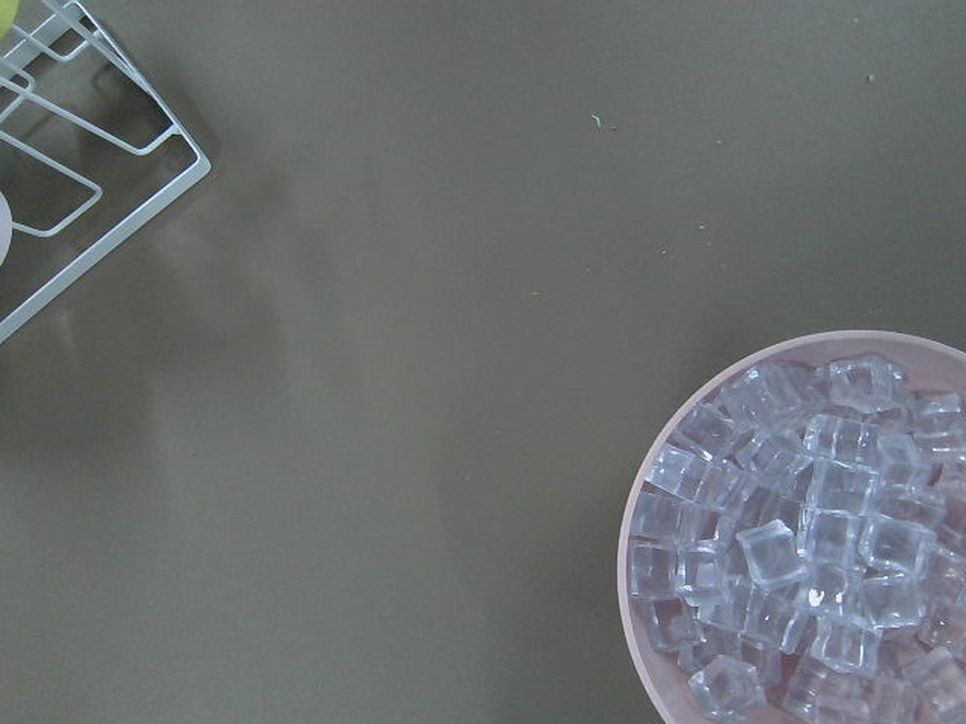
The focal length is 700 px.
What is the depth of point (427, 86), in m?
0.41
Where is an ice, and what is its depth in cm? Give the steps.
Pixel: (776, 566)
Edges: (762, 526), (783, 585)
Size in pixels = sqrt((783 - 762)^2 + (585 - 526)^2) = 63 px
Actual size ≈ 2.7 cm
Depth = focal length * actual size / size in pixels = 700 * 2.7 / 63 = 30.0 cm
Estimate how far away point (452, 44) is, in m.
0.41
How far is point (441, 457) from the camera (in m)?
0.39
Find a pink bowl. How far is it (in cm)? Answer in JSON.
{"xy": [933, 365], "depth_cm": 29.5}
